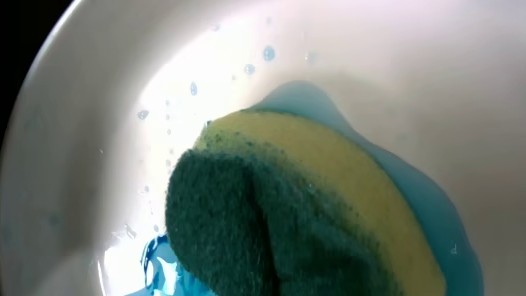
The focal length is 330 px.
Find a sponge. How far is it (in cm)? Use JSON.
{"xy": [295, 231], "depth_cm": 7.6}
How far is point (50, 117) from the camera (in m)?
0.09
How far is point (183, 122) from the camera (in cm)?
9.1
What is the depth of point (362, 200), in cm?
8.0
